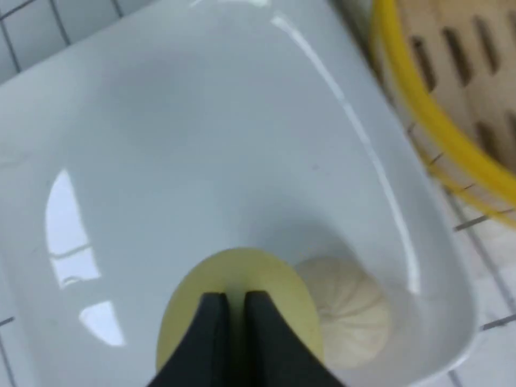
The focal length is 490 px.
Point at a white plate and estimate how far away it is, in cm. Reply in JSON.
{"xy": [196, 138], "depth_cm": 29.0}
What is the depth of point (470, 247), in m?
0.24
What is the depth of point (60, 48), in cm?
32.9
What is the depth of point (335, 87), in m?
0.27
